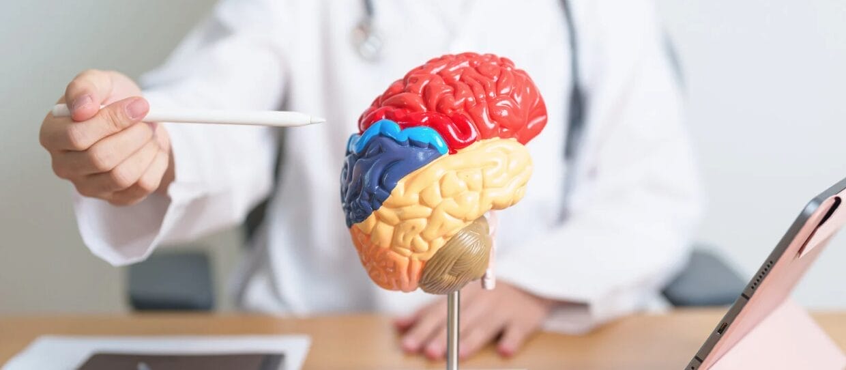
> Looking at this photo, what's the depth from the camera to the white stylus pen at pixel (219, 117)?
The depth is 26.7 in.
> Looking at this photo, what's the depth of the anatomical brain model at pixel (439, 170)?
The depth is 26.4 in.
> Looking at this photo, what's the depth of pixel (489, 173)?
The depth is 26.6 in.
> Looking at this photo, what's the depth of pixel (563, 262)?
The depth is 39.7 in.
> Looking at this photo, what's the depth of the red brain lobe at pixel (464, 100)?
The depth is 27.0 in.
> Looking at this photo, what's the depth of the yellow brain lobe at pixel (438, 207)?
The depth is 26.3 in.
